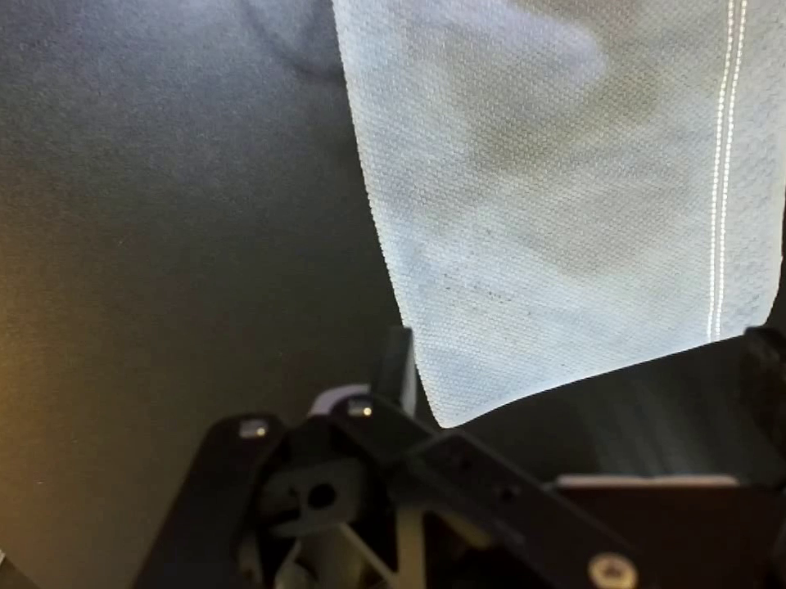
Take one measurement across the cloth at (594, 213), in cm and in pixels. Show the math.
Real size ≈ 34.7 cm
Opposite edges: (372, 213), (783, 213)
Size in pixels = 783 - 372 = 411 px
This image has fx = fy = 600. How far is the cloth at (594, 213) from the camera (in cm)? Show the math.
Depth = focal length * real size / size in pixels = 600 * 34.7 / 411 = 50.7 cm
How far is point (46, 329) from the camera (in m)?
0.43
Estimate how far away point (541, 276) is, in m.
0.50
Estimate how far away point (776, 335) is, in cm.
15.0
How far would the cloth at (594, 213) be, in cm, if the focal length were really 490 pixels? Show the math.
Depth = focal length * real size / size in pixels = 490 * 34.7 / 411 = 41.4 cm
